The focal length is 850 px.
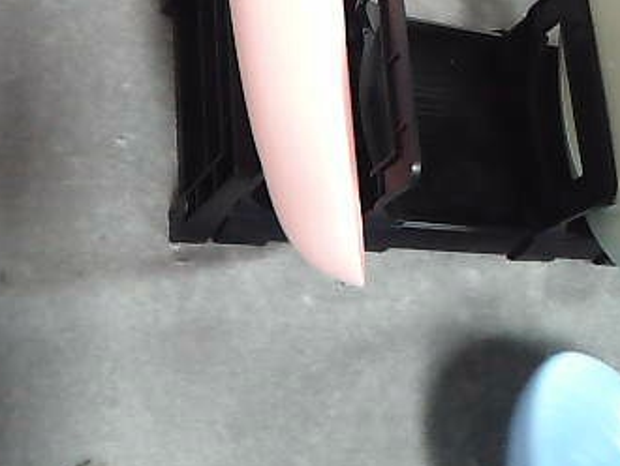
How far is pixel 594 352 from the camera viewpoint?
43.3 cm

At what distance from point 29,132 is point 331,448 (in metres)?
0.181

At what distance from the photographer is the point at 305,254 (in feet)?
0.896

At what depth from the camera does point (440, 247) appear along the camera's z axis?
408 mm

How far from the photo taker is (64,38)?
0.363 meters

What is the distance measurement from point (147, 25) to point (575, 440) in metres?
0.273

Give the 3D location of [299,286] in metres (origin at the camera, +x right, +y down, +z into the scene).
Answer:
(-0.005, 0.024, 0.375)

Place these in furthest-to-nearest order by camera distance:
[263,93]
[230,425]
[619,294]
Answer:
[619,294] → [230,425] → [263,93]

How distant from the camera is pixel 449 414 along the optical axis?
0.387 metres

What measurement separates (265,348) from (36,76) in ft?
0.484

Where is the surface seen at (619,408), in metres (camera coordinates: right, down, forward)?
(0.146, 0.084, 0.406)

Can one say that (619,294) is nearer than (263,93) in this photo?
No

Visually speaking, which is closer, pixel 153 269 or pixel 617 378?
pixel 153 269

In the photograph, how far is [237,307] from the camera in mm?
359

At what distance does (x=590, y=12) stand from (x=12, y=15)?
246 millimetres

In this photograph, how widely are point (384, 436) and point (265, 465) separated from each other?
0.057 meters

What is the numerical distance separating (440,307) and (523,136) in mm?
97

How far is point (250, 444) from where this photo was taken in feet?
1.129

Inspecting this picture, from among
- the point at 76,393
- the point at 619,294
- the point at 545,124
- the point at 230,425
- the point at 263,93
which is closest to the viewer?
the point at 263,93

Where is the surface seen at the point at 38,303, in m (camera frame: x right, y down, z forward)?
(-0.105, 0.027, 0.326)

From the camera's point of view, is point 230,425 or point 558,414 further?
point 558,414

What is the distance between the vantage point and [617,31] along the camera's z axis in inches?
13.77

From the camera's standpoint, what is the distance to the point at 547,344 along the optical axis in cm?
42.3
